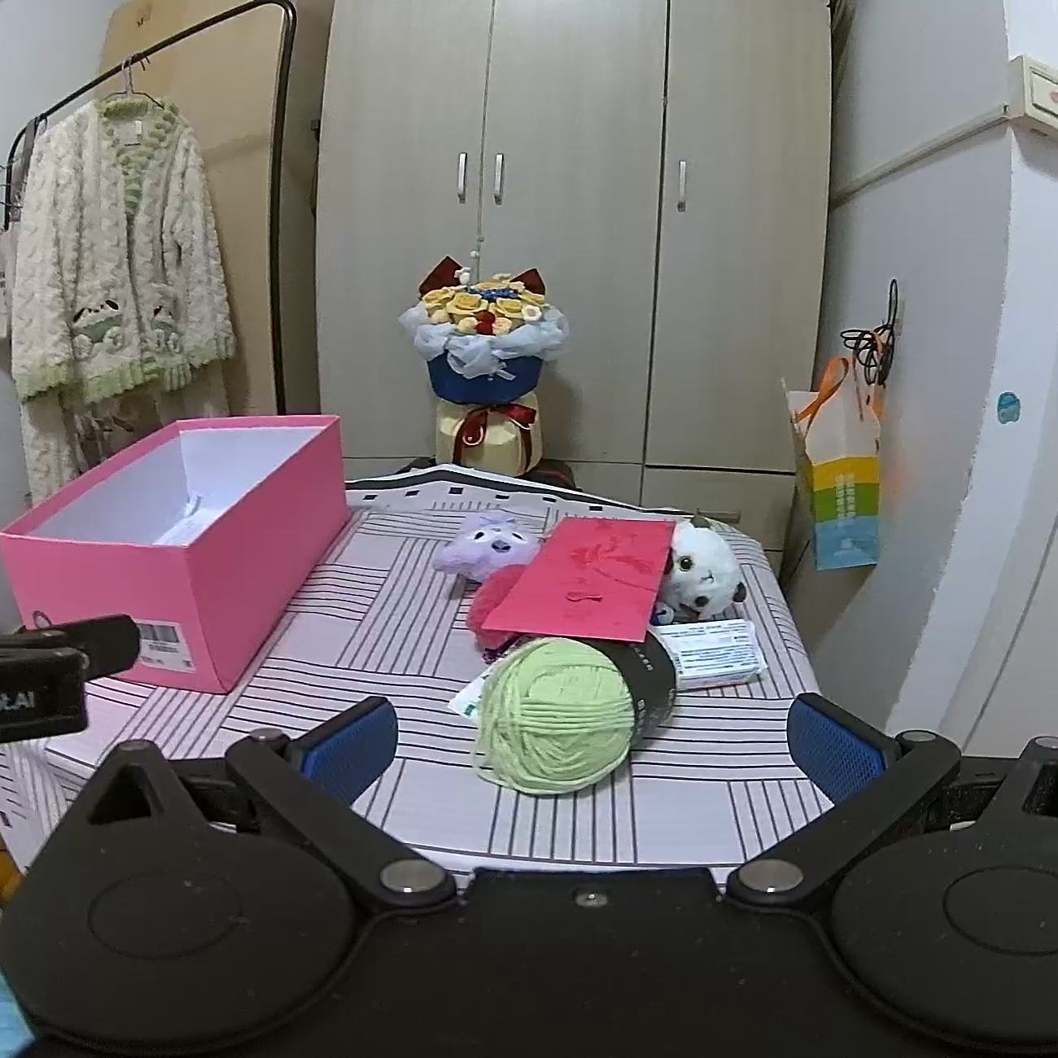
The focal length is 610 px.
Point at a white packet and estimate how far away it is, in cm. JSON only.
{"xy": [712, 651], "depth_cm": 39.6}
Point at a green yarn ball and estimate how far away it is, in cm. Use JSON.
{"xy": [556, 713], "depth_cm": 28.4}
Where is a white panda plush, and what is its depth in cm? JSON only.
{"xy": [701, 571], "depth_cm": 43.7}
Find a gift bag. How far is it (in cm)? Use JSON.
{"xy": [840, 497], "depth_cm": 83.7}
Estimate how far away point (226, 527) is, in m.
0.341
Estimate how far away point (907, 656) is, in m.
0.750
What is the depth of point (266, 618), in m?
0.406
